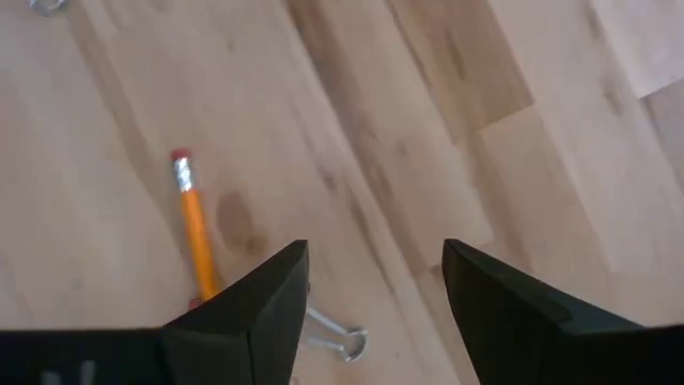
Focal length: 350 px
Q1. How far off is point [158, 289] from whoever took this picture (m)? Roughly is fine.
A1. About 0.16 m

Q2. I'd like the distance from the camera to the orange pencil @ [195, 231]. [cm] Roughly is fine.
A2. About 16 cm

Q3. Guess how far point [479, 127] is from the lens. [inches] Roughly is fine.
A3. About 6 in

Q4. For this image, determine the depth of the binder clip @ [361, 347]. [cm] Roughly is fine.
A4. About 16 cm

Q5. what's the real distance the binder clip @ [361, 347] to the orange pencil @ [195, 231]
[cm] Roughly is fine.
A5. About 9 cm

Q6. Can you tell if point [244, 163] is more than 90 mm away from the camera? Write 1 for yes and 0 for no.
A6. 1

